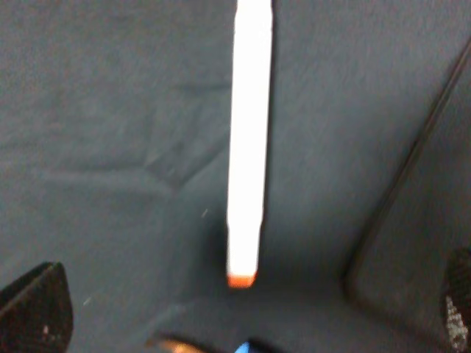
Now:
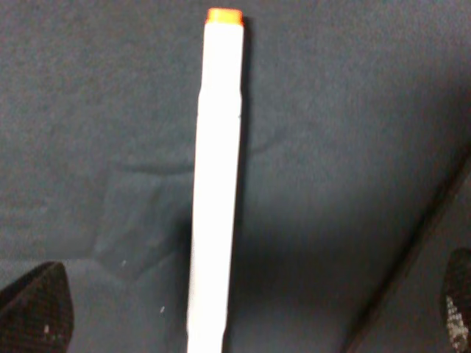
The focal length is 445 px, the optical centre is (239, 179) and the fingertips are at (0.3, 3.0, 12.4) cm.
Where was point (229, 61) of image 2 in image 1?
out of view
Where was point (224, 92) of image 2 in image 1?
[257, 9]
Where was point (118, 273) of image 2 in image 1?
[166, 181]
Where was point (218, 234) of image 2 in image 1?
[255, 136]
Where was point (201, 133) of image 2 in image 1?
[237, 48]
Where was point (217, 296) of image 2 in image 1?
[254, 192]
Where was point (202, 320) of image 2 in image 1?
[241, 214]
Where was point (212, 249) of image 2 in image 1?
[249, 150]
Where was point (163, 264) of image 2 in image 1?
[205, 171]
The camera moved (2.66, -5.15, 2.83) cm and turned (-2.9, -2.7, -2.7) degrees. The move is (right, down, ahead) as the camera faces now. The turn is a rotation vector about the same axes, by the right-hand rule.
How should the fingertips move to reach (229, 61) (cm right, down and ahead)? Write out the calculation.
Same point in image 1: out of view, so can't triangulate
Depth by eye ≈ 16.5 cm
Right of the camera = (x - centre x) · depth / focal length = (229 - 239) · 16.5 / 445 = -0.4 cm
Down from the camera = (y - centre y) · depth / focal length = (61 - 179) · 16.5 / 445 = -4.4 cm
From the fingertips = (right, down, depth) - fingertips = (-0.4, -4.4, 16.5) - (0.3, 3.0, 12.4) = (-0.7, -7.4, 4.1) cm
Between the fingers? no
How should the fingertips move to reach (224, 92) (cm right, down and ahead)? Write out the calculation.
Same point in image 1: (257, 9)
Lens distortion: small
With the camera's turn undone = (257, 9) rotated by (2.9, 2.7, 2.7) degrees = (287, -16)
Parallax in y = -16 - 92 = -108 px
Pixels from centre = -16 - 179 = -195 px
Depth = (focal length · move down - pixels from centre · move ahead) / parallax = (445 · (-5.15) - (-195) · 2.83) / (-108) = (-2291.75 - (-551.85)) / (-108) = -1739.9 / (-108) = 16.1 cm
Right of the camera = (x - centre x) · depth / focal length = (224 - 239) · 16.1 / 445 = -0.5 cm
Down from the camera = (y - centre y) · depth / focal length = (92 - 179) · 16.1 / 445 = -3.1 cm
From the fingertips = (right, down, depth) - fingertips = (-0.5, -3.1, 16.1) - (0.3, 3.0, 12.4) = (-0.8, -6.1, 3.7) cm
Between the fingers? no
